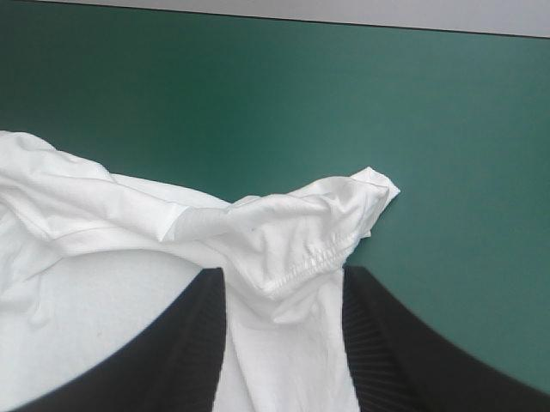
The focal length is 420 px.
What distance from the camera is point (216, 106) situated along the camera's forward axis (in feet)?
1.397

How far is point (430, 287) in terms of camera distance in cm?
34.4

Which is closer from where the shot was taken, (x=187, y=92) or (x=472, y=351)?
(x=472, y=351)

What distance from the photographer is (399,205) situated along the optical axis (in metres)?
0.368

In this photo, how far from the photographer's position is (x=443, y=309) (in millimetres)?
338

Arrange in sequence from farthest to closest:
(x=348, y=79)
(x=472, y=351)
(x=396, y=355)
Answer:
(x=348, y=79), (x=472, y=351), (x=396, y=355)

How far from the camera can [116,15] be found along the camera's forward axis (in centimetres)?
48.2

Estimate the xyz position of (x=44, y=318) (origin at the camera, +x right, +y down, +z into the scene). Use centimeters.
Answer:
(-19.9, 11.5, 37.2)

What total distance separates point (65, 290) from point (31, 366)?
66 millimetres

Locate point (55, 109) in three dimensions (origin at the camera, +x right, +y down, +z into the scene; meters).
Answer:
(-0.229, -0.081, 0.449)

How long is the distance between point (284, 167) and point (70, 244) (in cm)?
20.7

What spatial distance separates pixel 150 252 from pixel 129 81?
0.188 m

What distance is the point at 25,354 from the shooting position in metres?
0.364

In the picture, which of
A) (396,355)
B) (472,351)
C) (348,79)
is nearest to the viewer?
(396,355)

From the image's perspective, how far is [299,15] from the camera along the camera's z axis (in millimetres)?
454

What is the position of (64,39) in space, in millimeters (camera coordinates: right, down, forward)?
(-234, -164, 478)

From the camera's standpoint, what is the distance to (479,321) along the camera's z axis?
1.088 ft

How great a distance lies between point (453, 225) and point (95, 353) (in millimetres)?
317

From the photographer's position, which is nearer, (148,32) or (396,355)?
(396,355)

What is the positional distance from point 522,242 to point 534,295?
0.137 ft

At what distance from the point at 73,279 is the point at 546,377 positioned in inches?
15.31

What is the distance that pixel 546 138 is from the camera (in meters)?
0.372
